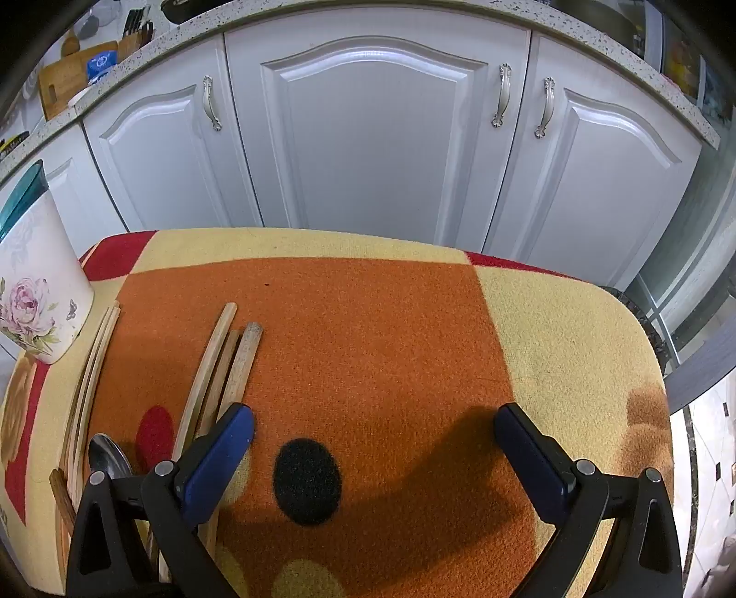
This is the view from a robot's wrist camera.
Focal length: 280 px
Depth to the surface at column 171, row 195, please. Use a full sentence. The distance between the lens and the surface at column 171, row 195 is 45.7 cm.
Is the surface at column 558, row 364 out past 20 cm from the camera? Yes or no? No.
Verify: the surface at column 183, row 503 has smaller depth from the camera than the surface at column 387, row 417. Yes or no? Yes.
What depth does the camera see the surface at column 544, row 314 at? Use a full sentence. The camera sees the surface at column 544, row 314 at a depth of 13.9 cm.
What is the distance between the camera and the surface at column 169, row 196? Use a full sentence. The distance between the lens and the surface at column 169, row 196 is 45.9 cm.
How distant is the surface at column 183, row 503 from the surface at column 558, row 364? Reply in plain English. Straight-line distance, the surface at column 558, row 364 to the surface at column 183, row 503: 16.5 cm.
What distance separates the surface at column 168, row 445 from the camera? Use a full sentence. Along the camera's viewing axis, the surface at column 168, row 445 is 9.9 cm out.
